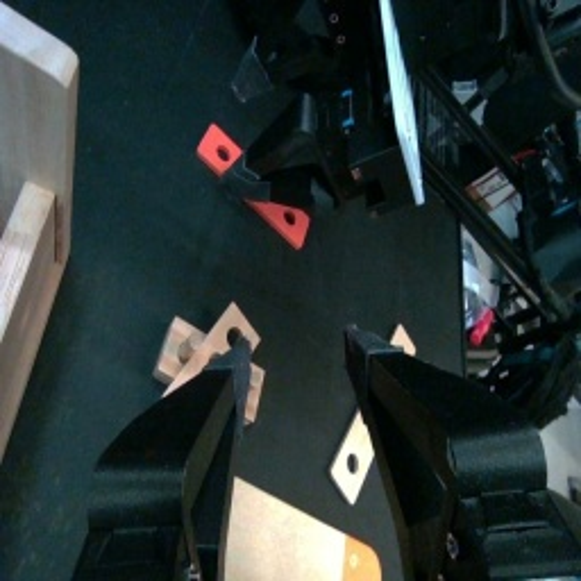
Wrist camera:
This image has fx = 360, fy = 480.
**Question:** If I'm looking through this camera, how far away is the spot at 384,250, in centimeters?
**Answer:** About 37.7 cm from the camera.

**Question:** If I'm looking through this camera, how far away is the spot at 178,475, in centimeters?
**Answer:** It's roughly 7.0 cm from the lens.

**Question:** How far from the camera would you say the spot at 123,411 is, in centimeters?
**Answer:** It's about 20.9 cm away.

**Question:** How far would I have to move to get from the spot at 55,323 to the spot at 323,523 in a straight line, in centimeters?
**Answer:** roughly 20.3 cm

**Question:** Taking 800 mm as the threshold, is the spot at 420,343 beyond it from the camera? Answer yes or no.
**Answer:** no

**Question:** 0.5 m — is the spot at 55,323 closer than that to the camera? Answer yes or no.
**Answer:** yes

